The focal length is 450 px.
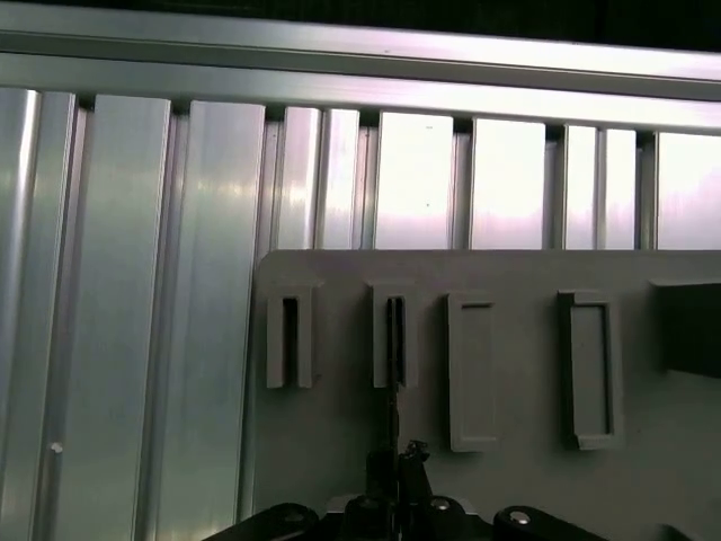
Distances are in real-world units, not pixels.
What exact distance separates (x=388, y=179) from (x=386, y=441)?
10.3 cm

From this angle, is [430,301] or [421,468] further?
[430,301]

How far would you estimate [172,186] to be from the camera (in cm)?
18.1

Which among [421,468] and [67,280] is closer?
[421,468]

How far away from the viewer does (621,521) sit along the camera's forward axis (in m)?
0.17

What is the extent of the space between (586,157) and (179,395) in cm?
19.5

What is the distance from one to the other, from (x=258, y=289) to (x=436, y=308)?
71mm

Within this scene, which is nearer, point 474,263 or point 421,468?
point 421,468

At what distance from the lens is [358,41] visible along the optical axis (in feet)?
0.61

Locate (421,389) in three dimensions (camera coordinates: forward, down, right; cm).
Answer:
(17.5, 4.4, 2.5)

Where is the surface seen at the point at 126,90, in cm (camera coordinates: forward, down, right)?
(18.3, -7.7, -9.6)

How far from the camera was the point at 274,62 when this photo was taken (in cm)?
18.6

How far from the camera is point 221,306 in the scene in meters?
0.18

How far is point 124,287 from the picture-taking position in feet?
0.58

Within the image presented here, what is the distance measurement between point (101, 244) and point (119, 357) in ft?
0.15

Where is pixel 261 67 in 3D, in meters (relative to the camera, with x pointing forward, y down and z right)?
(0.186, -0.088, -0.041)

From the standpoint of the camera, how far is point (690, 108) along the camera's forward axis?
19.1 centimetres

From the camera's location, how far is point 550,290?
0.18m

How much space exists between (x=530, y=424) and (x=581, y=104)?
0.445ft

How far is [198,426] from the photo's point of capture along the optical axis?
0.18m

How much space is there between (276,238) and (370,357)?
0.200 ft
